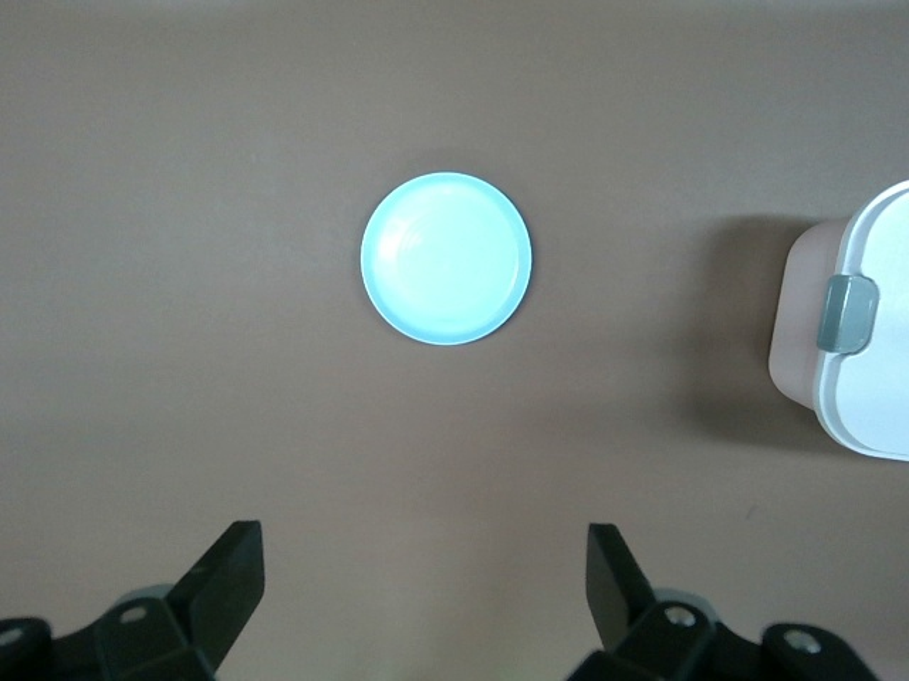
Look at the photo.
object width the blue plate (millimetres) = 184
